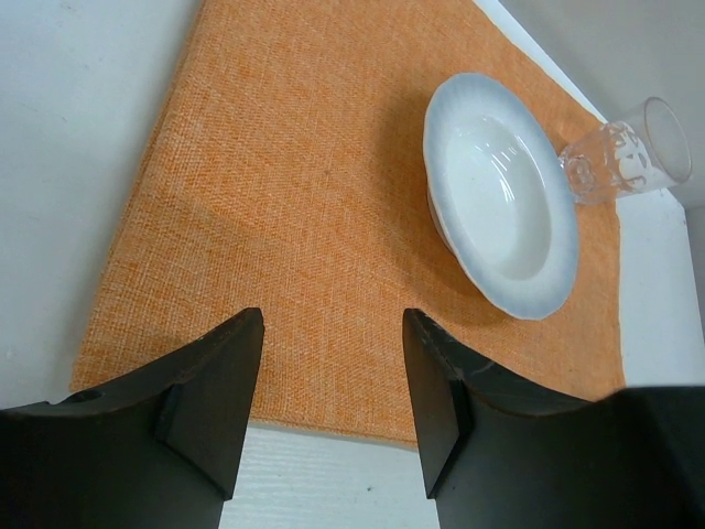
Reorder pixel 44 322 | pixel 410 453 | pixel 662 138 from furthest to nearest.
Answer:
pixel 662 138 > pixel 410 453 > pixel 44 322

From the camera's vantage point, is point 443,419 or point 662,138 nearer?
point 443,419

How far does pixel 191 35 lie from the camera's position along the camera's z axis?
207mm

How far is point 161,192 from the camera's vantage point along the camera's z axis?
0.588 feet

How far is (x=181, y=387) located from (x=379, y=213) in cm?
20.2

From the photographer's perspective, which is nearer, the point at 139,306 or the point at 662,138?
the point at 139,306

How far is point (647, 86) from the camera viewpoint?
0.55 meters

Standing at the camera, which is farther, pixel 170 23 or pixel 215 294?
pixel 170 23

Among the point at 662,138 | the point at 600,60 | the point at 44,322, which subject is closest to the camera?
the point at 44,322

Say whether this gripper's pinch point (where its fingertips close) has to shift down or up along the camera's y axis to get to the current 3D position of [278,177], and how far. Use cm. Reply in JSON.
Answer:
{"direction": "up", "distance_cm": 6.4}

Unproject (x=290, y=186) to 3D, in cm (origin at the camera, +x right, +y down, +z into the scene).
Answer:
(-3.5, -4.4, 22.9)

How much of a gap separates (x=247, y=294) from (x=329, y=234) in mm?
63

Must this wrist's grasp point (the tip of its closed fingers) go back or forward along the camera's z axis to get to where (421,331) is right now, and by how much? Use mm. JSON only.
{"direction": "back", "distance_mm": 30}

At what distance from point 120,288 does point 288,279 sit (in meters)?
0.08

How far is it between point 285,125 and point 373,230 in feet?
0.26

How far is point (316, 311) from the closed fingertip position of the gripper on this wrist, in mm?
74

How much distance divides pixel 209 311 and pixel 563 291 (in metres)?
0.26

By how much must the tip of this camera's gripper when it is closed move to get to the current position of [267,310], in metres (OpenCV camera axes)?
(-0.036, 0.003, 0.055)

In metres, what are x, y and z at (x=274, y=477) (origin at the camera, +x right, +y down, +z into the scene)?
(-0.038, 0.099, 0.204)

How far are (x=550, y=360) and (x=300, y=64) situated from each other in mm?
281

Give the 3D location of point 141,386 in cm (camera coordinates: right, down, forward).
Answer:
(-4.0, 2.2, 8.0)

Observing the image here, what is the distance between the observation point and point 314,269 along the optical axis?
0.23 meters

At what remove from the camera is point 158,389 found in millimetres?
77

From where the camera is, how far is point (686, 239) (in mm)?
705

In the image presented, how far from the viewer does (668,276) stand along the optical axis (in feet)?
2.00

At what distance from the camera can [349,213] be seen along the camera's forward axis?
0.829ft

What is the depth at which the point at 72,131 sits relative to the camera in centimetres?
18.0
